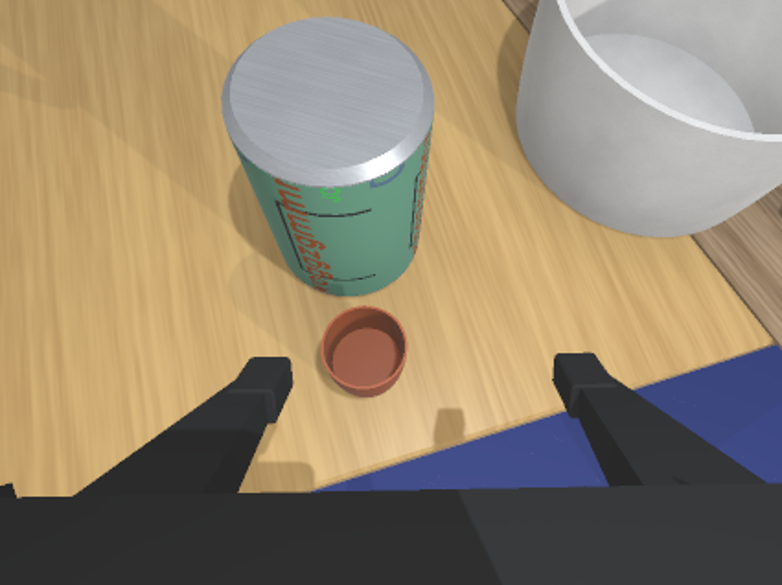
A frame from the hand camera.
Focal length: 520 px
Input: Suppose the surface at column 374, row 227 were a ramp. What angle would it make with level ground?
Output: 90 deg
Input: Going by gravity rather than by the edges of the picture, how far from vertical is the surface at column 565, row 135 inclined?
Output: 2 deg
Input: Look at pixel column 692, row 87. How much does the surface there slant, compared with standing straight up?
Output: 90 deg
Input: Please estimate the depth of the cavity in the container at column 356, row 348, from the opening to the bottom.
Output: 1.1 inches
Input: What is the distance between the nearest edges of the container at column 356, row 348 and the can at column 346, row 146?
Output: 0.6 inches
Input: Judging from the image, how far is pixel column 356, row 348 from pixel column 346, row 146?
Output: 4.4 inches
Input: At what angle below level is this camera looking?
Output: 69 deg
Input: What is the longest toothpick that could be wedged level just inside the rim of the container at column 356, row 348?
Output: 1.4 inches
